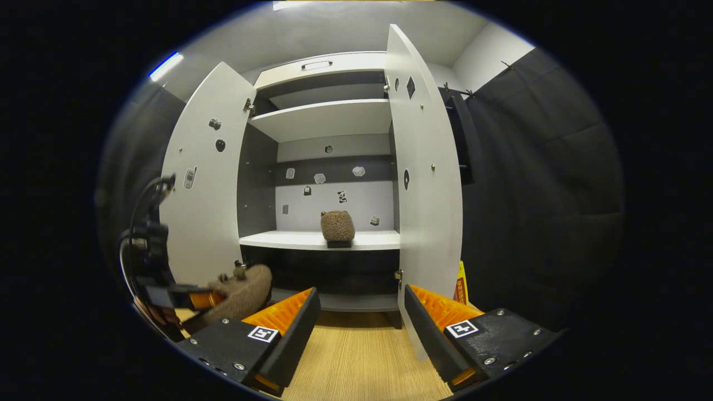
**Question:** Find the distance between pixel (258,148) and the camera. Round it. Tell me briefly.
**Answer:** The image puts pixel (258,148) at a depth of 57 cm.

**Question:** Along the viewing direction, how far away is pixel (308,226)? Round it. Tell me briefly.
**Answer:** The distance between the lens and pixel (308,226) is 75 cm.

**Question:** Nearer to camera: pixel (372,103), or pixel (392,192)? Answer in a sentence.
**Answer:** Comparing pixel (372,103) and pixel (392,192), the smaller distance from the camera belongs to pixel (372,103).

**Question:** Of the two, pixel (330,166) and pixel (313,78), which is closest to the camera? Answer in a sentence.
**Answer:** Between pixel (330,166) and pixel (313,78), the one more in the foreground is pixel (313,78).

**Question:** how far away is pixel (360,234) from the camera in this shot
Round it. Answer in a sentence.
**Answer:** Relative to the camera, pixel (360,234) sits at a depth of 61 cm.

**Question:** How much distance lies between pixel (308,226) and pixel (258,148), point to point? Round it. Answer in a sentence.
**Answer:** In the real scene, pixel (308,226) and pixel (258,148) are separated by 43 cm, point to point.

